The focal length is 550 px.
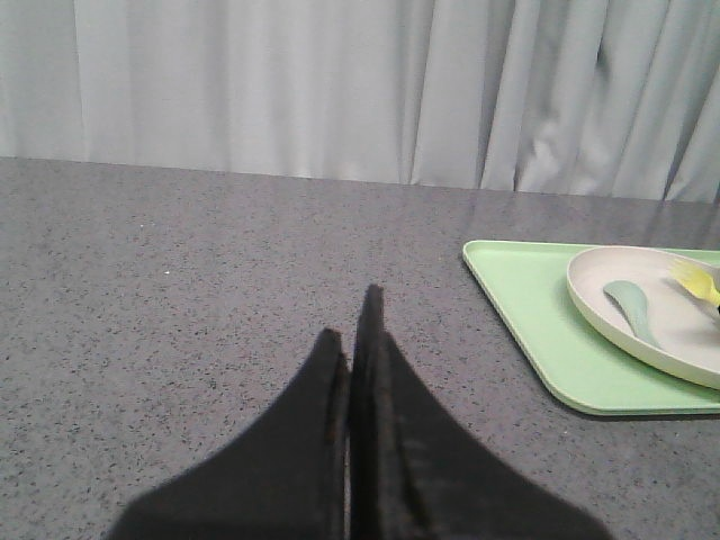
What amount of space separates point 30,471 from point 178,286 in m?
0.21

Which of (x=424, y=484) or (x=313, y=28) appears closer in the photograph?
(x=424, y=484)

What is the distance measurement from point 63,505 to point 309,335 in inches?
8.11

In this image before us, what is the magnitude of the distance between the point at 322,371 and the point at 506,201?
731 mm

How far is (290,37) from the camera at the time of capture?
70.0 cm

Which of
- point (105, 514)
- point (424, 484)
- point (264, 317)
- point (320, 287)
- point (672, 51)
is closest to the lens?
point (424, 484)

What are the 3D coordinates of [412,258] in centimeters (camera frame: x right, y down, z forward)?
(5.6, 1.4, 59.8)

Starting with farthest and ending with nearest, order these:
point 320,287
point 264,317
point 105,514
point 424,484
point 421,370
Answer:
point 320,287 > point 264,317 > point 421,370 > point 105,514 > point 424,484

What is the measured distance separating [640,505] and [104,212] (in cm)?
56.1

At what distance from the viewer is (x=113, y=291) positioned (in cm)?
47.5

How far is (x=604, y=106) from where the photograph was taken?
31.82 inches

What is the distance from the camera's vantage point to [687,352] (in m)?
0.49

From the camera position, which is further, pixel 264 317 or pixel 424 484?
pixel 264 317

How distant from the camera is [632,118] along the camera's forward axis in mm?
819

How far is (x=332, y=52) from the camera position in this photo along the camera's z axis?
712 millimetres

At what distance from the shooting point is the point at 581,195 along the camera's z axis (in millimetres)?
860

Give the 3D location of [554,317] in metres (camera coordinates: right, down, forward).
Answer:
(0.180, 0.068, 0.517)

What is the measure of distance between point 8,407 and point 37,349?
59 mm

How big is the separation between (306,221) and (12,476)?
0.40 metres

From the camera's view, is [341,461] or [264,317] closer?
[341,461]

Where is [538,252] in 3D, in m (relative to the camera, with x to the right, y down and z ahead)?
(0.205, 0.009, 0.638)

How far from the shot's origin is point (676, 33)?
0.76 metres

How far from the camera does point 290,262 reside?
0.56 metres
